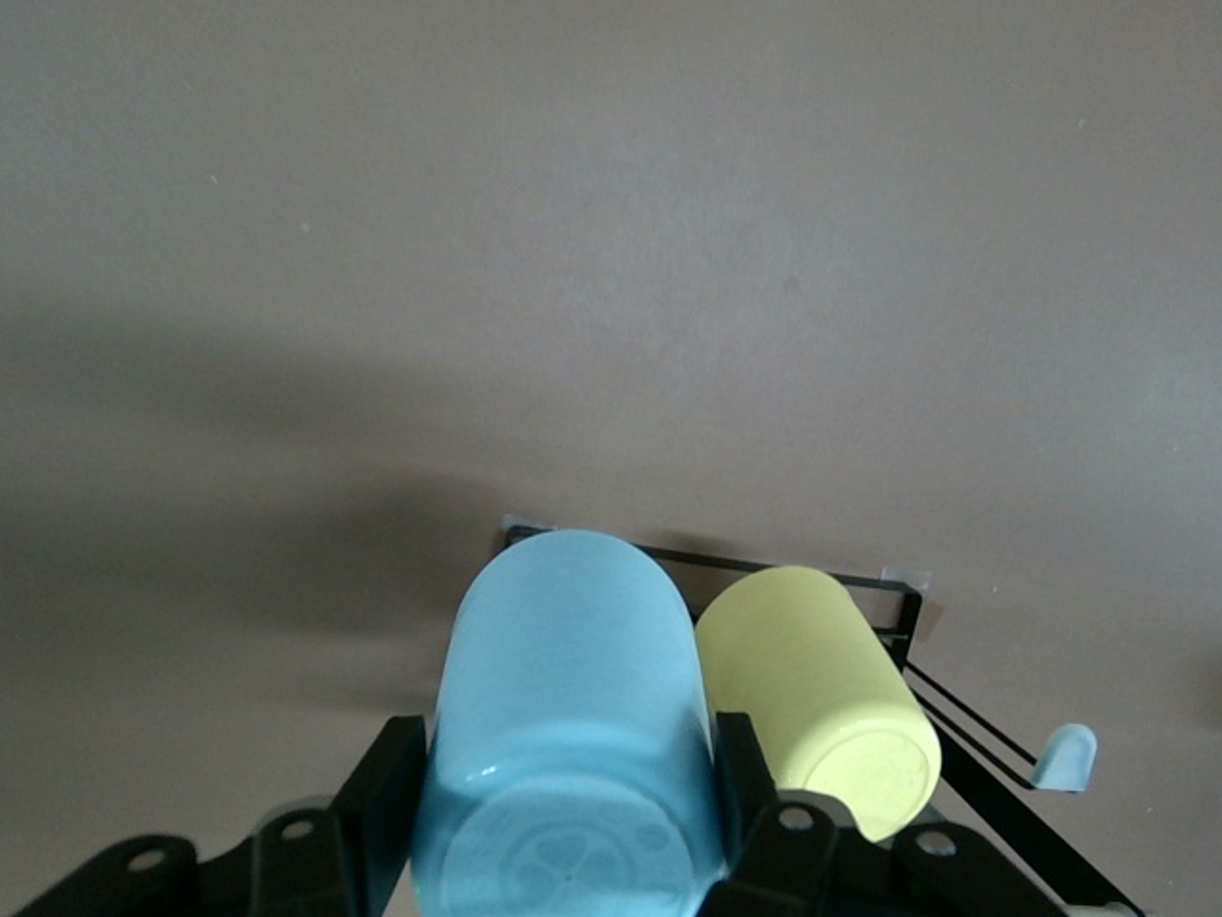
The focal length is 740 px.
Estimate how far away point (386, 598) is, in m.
0.358
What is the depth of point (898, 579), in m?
0.414
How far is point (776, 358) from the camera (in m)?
0.371
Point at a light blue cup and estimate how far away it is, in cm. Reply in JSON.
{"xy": [569, 803], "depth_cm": 12.2}
